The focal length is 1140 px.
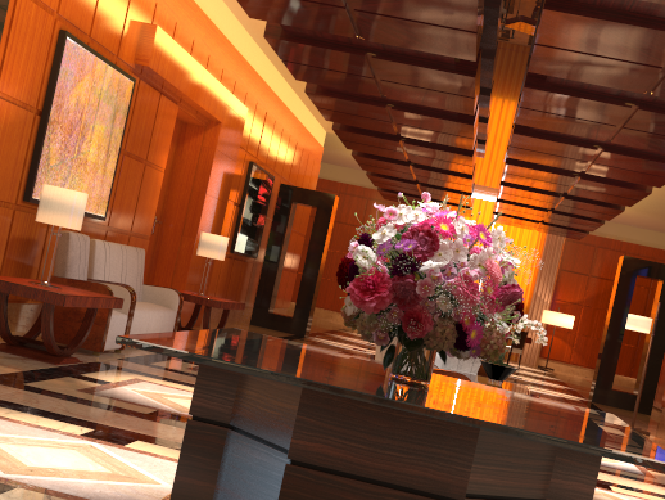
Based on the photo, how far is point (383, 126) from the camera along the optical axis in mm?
15870

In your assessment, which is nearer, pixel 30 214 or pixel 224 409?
pixel 224 409

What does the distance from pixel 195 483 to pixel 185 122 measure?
1154cm

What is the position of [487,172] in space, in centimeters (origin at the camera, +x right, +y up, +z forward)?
(347, 172, 2563)

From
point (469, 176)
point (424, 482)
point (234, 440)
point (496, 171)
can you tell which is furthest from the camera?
point (496, 171)

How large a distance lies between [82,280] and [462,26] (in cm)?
375

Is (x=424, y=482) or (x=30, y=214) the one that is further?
(x=30, y=214)

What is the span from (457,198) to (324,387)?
20.9 meters

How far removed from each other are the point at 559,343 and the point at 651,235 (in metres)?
3.75

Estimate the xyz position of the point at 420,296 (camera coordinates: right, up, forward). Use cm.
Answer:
(28, -15, 365)

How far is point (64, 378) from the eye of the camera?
7.64 metres

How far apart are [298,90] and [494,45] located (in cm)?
702

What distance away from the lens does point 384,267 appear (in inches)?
146

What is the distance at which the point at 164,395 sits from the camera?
25.9 feet

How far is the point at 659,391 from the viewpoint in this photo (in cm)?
2127

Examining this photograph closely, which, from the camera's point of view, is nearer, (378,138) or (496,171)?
(378,138)

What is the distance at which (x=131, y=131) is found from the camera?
466 inches

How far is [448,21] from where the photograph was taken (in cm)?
927

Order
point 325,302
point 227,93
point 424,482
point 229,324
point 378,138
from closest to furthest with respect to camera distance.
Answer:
point 424,482 < point 227,93 < point 378,138 < point 229,324 < point 325,302

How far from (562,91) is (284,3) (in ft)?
9.81

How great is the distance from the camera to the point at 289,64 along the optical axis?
12756 millimetres

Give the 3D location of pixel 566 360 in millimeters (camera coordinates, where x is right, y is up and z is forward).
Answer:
(6244, -2946, 30253)

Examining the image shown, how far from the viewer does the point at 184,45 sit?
1303cm
